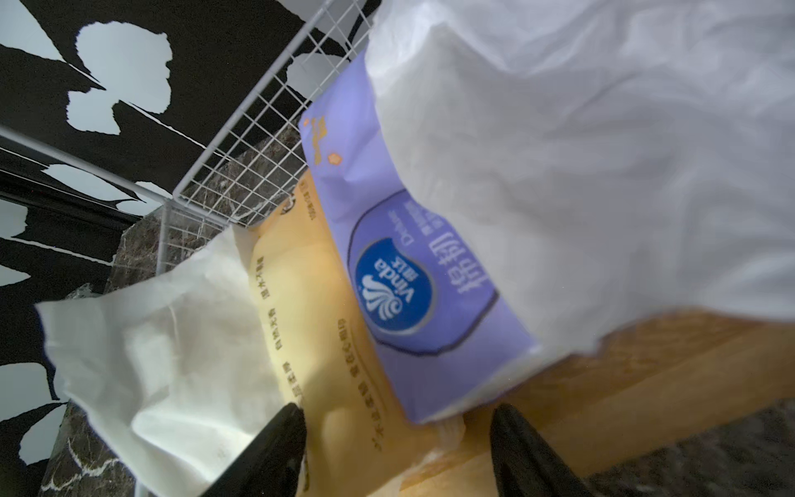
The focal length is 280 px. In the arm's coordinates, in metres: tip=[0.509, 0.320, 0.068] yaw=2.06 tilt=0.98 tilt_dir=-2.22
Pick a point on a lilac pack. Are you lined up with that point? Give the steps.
Lilac pack: pixel (448, 334)
Where the gripper would land if it went straight down: (395, 414)
Gap right in the picture ≈ 0.031 m
Gap up in the picture ≈ 0.020 m
Picture right, in the arm's axes = (cos(yaw), sin(yaw)) = (cos(2.06), sin(2.06)) = (-0.470, 0.883)
Picture up, in the arm's axes = (-sin(yaw), cos(yaw)) = (-0.883, -0.470)
Move = gap right * picture right + gap up * picture up = 0.031 * (-0.470, 0.883) + 0.020 * (-0.883, -0.470) = (-0.032, 0.018) m
Goal = tip + move = (0.509, 0.320) + (-0.032, 0.018) = (0.477, 0.338) m
Distance to move = sqrt((-0.032)^2 + 0.018^2) = 0.037 m
Lined up (within 0.02 m)? 0.037 >= 0.02, so no
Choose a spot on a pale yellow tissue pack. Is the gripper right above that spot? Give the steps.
Pale yellow tissue pack: pixel (365, 444)
Where the gripper would land if it went straight down: (395, 414)
Gap right in the picture ≈ 0.000 m
Gap up in the picture ≈ -0.006 m
Picture right, in the arm's axes = (cos(yaw), sin(yaw)) = (cos(2.06), sin(2.06)) = (-0.470, 0.883)
Picture up, in the arm's axes = (-sin(yaw), cos(yaw)) = (-0.883, -0.470)
Move = gap right * picture right + gap up * picture up = 0.000 * (-0.470, 0.883) + (-0.006) * (-0.883, -0.470) = (0.005, 0.003) m
Goal = tip + move = (0.509, 0.320) + (0.005, 0.003) = (0.514, 0.323) m
Distance to move = sqrt(0.005^2 + 0.003^2) = 0.006 m
Lined up (within 0.02 m)? 0.006 < 0.02, so yes
